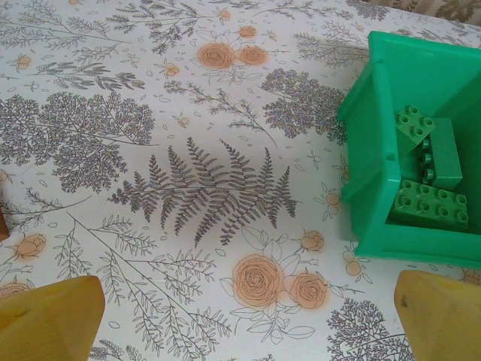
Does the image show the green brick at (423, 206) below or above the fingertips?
above
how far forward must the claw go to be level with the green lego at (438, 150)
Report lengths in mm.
about 177 mm
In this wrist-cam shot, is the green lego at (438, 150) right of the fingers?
yes
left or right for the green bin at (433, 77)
right
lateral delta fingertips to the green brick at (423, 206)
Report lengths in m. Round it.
0.15 m right
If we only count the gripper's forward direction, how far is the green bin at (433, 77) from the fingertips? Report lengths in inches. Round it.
about 8 in
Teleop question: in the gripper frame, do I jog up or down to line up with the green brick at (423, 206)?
down
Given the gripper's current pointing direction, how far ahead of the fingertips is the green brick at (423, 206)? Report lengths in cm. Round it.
about 14 cm
